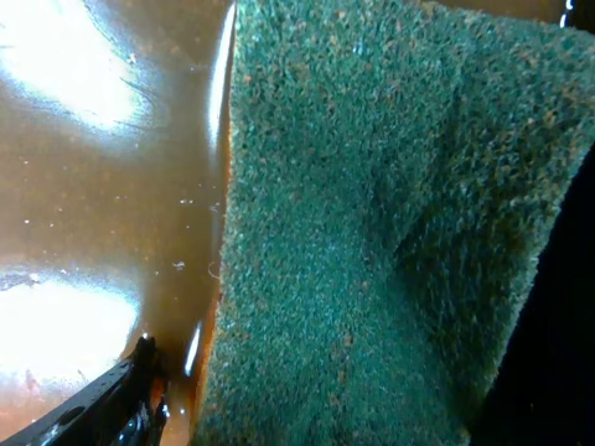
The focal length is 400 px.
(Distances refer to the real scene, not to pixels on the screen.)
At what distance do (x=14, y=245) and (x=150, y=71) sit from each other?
1.88 inches

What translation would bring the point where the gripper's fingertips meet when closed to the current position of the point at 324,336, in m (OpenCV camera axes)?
(0.006, -0.013, -0.020)

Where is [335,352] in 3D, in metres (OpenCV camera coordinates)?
(0.007, 0.024, 0.075)

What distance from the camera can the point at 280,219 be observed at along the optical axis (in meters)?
0.074

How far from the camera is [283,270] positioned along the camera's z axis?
7.5 cm

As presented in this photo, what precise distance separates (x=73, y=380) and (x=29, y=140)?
0.186ft

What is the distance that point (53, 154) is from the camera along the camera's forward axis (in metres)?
0.081

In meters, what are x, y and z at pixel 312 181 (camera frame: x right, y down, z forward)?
(0.003, -0.007, 0.073)

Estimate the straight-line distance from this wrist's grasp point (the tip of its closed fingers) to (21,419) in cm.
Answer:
6.9

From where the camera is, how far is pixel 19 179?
0.269 ft

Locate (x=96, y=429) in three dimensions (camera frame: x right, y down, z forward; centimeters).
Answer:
(-3.3, 3.3, 6.5)

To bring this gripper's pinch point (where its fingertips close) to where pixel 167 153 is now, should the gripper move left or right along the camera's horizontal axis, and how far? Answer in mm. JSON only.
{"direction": "left", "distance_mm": 26}

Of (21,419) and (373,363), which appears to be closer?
(373,363)

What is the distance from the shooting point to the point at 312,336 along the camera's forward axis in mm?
75

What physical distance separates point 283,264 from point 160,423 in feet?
0.168

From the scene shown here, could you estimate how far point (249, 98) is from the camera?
0.235 feet

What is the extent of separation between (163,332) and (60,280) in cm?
2.5

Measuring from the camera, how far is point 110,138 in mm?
81

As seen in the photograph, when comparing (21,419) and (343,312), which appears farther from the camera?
(21,419)

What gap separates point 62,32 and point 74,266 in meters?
0.048

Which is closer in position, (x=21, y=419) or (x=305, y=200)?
(x=305, y=200)

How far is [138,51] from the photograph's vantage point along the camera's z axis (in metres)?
0.077

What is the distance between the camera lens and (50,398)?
9.7 cm
